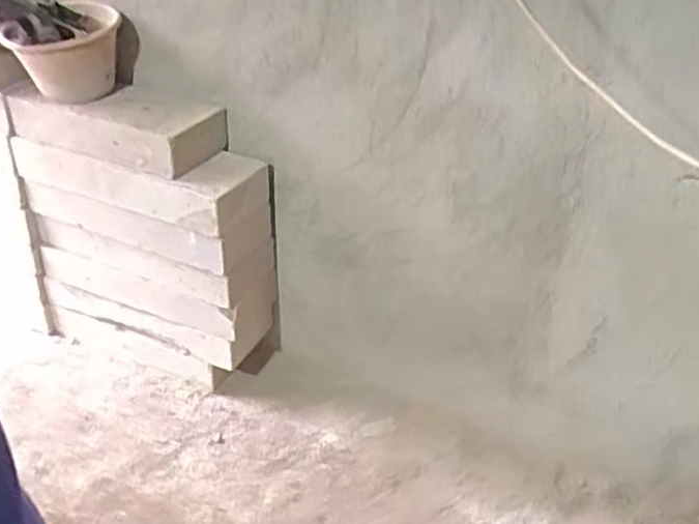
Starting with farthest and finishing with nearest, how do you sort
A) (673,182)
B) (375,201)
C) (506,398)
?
(506,398) > (375,201) > (673,182)

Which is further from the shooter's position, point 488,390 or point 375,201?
point 488,390

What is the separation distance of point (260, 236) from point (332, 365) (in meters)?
0.443

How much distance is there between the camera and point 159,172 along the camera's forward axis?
5.128ft

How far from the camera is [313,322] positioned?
75.59 inches

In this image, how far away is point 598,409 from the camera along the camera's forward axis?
161.6 centimetres

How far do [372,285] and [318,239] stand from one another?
0.168 meters

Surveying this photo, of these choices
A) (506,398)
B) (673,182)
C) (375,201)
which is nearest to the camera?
(673,182)

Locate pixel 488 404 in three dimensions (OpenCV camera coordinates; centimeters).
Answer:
(33.3, 34.2, 174.6)

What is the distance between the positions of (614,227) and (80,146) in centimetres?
116.1

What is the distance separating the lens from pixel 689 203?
4.322 feet

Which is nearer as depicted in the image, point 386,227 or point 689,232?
point 689,232

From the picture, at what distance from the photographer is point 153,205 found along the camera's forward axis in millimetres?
1606

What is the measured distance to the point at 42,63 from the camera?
153.2 centimetres

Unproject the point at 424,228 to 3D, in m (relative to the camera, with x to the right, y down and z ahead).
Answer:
(0.158, -0.071, 1.536)

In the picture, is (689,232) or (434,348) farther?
(434,348)

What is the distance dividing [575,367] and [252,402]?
2.657 feet

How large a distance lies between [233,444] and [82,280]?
0.586 m

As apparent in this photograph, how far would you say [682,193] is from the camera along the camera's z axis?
1.307m

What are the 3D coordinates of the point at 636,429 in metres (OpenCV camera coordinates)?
(0.626, 0.365, 1.589)

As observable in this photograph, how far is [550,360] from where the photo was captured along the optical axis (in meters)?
1.621

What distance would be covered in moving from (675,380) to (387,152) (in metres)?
0.766

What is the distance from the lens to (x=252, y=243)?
1.717m
